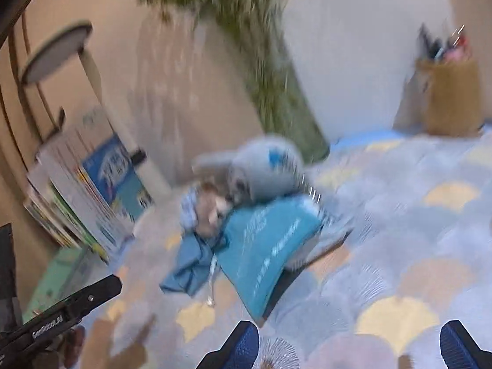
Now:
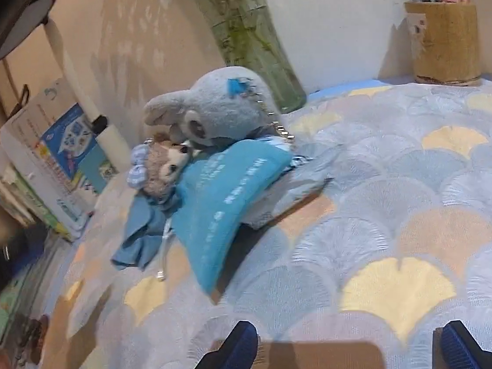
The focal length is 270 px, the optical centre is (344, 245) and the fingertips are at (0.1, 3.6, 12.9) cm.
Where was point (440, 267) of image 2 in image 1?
[429, 303]
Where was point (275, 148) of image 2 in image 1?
[309, 210]
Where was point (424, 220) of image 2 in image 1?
[420, 267]
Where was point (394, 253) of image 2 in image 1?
[396, 292]
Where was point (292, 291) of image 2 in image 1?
[319, 319]
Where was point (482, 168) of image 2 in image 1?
[470, 223]
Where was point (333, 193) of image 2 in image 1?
[351, 244]
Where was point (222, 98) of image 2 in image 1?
[265, 164]
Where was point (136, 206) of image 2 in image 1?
[186, 243]
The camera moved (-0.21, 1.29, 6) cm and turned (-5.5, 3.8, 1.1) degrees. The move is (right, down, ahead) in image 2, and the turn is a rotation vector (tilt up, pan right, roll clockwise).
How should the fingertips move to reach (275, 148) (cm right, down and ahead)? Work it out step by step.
Same point in image 1: (309, 210)
Lens distortion: too large to triangulate
Depth by eye ≈ 17.8 cm
Right of the camera ≈ -4.9 cm
Down from the camera ≈ -6.8 cm
Offset = (right, down, depth) − fingertips = (-4.9, -6.8, 17.8) − (0.1, 3.6, 12.9) = (-5.0, -10.4, 4.9) cm
Is that point where the fingertips would close? no
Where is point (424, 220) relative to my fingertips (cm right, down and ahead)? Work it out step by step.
Same point in image 1: (420, 267)
Lens distortion: small
With the camera's turn undone = (420, 267) rotated by (5.5, -3.8, -1.1) degrees = (401, 240)
Shift in x = 401 − 424 = -23 px
Pixels from centre = 401 − 344 = 57 px
Depth = (focal length × move right − pixels from centre × move ahead) / shift = (270 × (-0.21) − 57 × 6) / (-23) = (-56.7 − 342) / (-23) = -398.7 / (-23) = 17.3 cm
Right of the camera ≈ 5.3 cm
Down from the camera ≈ -1.6 cm
Offset = (right, down, depth) − fingertips = (5.3, -1.6, 17.3) − (0.1, 3.6, 12.9) = (5.2, -5.2, 4.4) cm
Is that point where the fingertips would close? no
